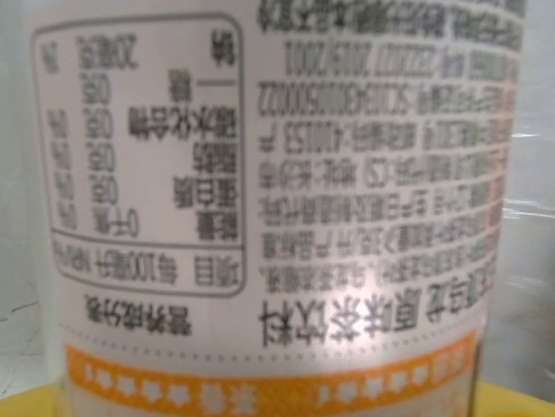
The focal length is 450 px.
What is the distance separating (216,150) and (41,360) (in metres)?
0.104

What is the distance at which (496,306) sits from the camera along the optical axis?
0.162 metres

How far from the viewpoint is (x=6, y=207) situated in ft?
0.368

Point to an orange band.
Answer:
[273,394]

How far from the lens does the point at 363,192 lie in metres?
0.045

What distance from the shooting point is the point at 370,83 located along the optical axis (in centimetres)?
4.4

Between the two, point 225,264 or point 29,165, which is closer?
point 225,264

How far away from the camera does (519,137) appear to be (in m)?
0.161

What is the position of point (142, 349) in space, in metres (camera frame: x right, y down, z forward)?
(-0.014, 0.015, 0.047)

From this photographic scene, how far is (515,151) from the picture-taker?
0.161 m

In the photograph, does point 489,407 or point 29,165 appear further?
point 29,165

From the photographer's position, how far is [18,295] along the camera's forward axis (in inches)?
4.48

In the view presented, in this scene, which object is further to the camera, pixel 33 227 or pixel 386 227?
pixel 33 227

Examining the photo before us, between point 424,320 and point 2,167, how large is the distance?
0.357 ft

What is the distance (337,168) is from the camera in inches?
1.75

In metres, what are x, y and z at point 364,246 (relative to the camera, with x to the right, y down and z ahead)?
(0.009, 0.004, 0.046)

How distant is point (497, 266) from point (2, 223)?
158 mm
